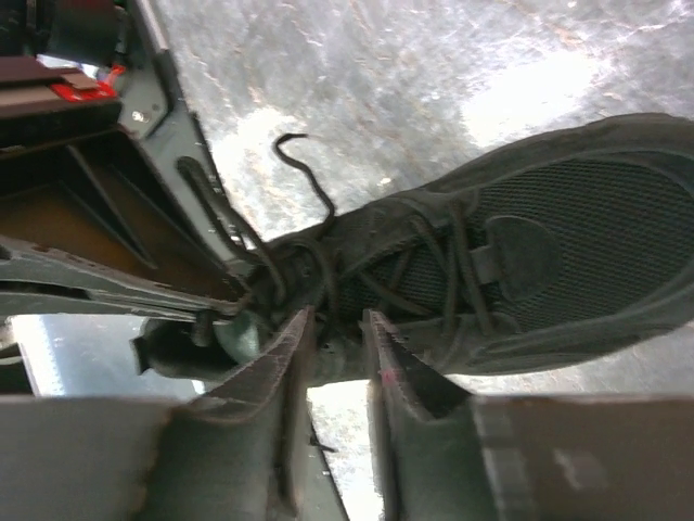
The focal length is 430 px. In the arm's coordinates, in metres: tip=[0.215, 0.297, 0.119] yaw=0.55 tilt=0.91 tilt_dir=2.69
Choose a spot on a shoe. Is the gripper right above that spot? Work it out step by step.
Shoe: pixel (543, 257)
Spot straight below the gripper: (359, 312)
Offset right in the picture: about 0.060 m
Offset up in the picture: about 0.023 m
Picture right, in the arm's axes = (cos(yaw), sin(yaw)) = (cos(0.55), sin(0.55)) = (0.853, 0.523)
Picture up, in the arm's axes = (-sin(yaw), cos(yaw)) = (-0.523, 0.853)
Move = offset right * picture right + offset up * picture up = 0.060 * (0.853, 0.523) + 0.023 * (-0.523, 0.853) = (0.039, 0.051) m
New position = tip + move = (0.215, 0.297) + (0.039, 0.051) = (0.254, 0.348) m
Length of the move = sqrt(0.039^2 + 0.051^2) = 0.064 m
Lined up (within 0.02 m)? 0.064 >= 0.02, so no
